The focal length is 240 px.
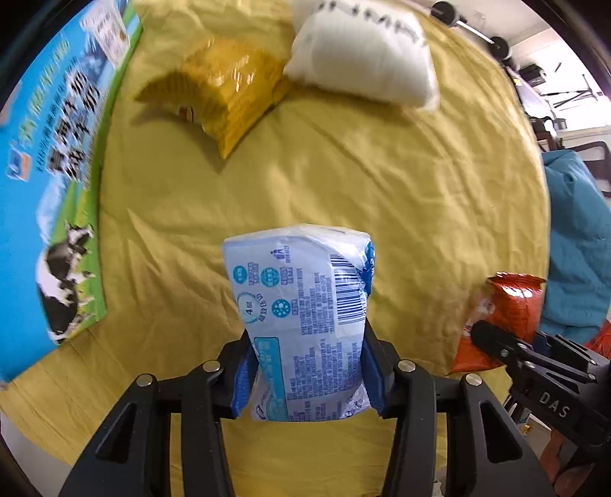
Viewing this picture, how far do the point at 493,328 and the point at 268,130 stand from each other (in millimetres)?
191

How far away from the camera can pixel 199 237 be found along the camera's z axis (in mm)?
127

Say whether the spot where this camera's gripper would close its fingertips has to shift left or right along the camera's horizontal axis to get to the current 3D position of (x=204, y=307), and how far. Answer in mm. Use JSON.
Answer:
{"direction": "left", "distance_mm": 63}

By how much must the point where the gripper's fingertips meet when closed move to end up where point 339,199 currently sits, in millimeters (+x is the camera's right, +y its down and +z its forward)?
(20, -70, 7)

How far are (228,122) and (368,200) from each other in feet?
0.32

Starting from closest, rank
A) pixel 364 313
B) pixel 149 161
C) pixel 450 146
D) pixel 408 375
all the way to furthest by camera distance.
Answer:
pixel 408 375
pixel 364 313
pixel 149 161
pixel 450 146

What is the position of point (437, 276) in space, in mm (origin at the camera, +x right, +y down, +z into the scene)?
(94, 14, 150)

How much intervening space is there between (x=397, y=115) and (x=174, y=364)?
0.23 meters

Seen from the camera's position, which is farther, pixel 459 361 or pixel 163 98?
pixel 459 361

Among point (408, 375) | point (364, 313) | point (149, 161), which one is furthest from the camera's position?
point (149, 161)

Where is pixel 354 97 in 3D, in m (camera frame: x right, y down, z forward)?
(0.032, -0.110, 0.130)

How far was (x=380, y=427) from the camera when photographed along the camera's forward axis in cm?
16.6

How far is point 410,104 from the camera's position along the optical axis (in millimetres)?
122

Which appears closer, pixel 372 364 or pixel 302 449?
pixel 372 364

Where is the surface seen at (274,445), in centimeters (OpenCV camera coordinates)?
(-2.8, 16.1, 15.2)

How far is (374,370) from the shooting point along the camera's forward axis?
0.07 metres

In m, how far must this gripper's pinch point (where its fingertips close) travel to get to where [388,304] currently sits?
0.06

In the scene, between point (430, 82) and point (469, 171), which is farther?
point (469, 171)

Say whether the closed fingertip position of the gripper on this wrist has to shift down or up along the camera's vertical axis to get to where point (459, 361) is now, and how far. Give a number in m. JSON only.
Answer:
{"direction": "down", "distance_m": 0.036}

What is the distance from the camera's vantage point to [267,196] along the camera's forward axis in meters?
0.13

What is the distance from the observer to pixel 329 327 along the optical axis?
0.276ft

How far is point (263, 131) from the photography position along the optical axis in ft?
0.41

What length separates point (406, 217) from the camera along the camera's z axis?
0.14 m

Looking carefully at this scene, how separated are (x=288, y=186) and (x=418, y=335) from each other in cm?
13.6

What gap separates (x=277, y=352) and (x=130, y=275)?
112 mm

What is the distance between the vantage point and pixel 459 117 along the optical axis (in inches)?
5.56

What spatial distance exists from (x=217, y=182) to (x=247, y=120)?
0.04 metres
